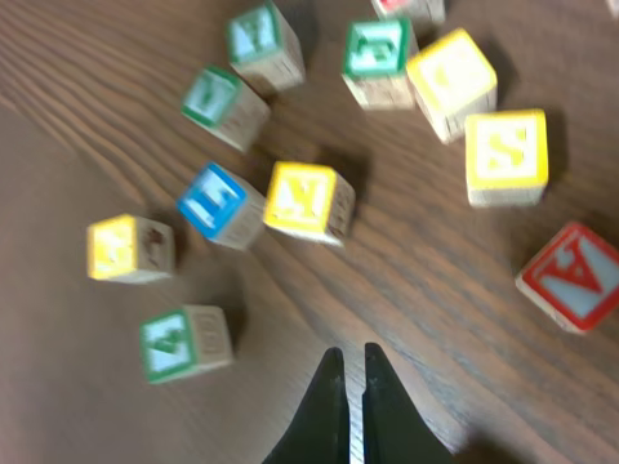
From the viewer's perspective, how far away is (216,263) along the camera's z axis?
23.9 cm

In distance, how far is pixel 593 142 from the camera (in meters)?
0.173

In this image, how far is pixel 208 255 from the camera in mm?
243

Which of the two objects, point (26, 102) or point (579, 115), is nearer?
point (579, 115)

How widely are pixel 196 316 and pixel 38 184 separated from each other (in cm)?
18.9

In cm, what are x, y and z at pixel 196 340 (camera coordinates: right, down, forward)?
(-5.3, 5.2, 20.3)

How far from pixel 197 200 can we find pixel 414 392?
13.8 cm

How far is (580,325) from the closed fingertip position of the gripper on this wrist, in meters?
0.097

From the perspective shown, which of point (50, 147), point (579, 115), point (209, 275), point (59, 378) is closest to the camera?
point (579, 115)

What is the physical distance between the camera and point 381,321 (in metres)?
0.196

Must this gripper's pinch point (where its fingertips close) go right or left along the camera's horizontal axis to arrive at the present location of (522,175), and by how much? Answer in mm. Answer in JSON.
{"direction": "right", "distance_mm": 75}

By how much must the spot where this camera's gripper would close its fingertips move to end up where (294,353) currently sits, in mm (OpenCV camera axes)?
(-14, 26, 116)

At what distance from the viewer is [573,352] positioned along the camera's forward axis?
16.1 centimetres

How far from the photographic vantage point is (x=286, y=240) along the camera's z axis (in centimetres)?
22.4

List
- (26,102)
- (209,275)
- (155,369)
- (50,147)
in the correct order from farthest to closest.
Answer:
(26,102) > (50,147) > (209,275) > (155,369)

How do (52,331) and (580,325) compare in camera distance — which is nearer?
(580,325)

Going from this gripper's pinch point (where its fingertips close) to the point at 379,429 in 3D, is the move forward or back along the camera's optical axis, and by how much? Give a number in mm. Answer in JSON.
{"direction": "back", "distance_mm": 34}

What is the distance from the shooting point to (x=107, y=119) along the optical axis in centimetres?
29.9

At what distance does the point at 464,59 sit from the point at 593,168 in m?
0.073

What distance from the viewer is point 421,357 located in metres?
0.185

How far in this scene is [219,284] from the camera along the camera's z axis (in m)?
0.236

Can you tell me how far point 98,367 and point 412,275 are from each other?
0.195m

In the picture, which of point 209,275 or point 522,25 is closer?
point 522,25

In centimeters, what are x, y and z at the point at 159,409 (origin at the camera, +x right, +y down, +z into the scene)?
(-8.2, 9.8, 23.6)

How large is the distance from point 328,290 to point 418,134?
0.090 meters

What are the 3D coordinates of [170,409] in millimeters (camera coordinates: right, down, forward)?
(-75, 96, 233)

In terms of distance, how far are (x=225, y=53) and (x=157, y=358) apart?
185 mm
